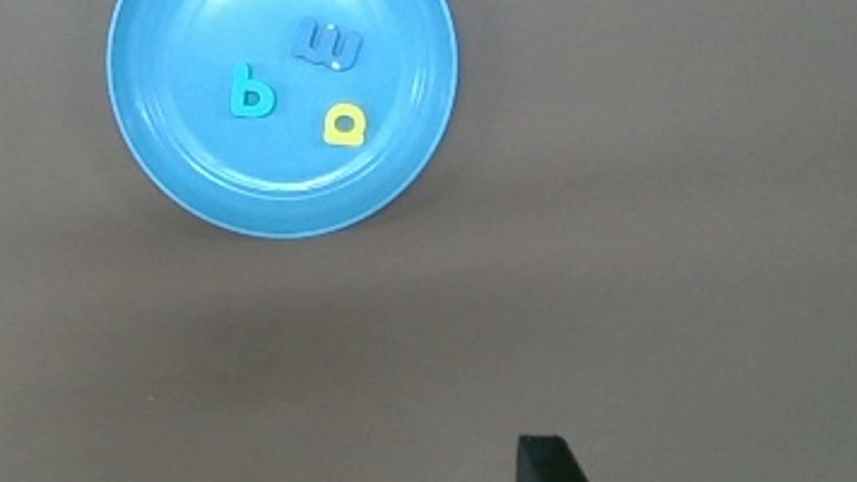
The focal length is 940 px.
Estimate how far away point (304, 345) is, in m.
0.57
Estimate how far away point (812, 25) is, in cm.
54.5
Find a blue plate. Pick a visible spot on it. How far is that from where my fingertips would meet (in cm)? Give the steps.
Where the fingertips would meet: at (245, 457), depth ≈ 16.4 cm
Blue plate: at (225, 1), depth ≈ 54.2 cm
Forward = object depth − fingertip depth = 54.2 − 16.4 = 37.8 cm
Right of the fingertips ≈ -3.5 cm
Down from the fingertips ≈ -12.2 cm
Distance = √(forward² + right² + down²) = √(37.8² + (-3.5)² + (-12.2)²) = 39.9 cm
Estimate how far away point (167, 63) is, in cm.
54.5
